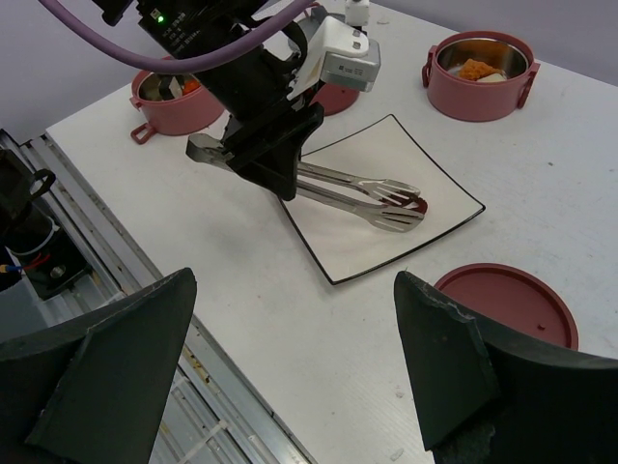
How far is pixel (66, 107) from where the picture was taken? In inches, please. Roughly 29.7 inches from the viewpoint.
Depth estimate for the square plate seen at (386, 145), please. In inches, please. It's roughly 21.9 inches from the lens.
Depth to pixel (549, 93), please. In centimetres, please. Roughly 59.8 centimetres.
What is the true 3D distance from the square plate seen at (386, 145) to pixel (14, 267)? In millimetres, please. Around 542 millimetres, point to point.
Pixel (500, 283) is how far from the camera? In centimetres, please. I'd say 42.1 centimetres.
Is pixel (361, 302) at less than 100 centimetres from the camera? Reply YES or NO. YES
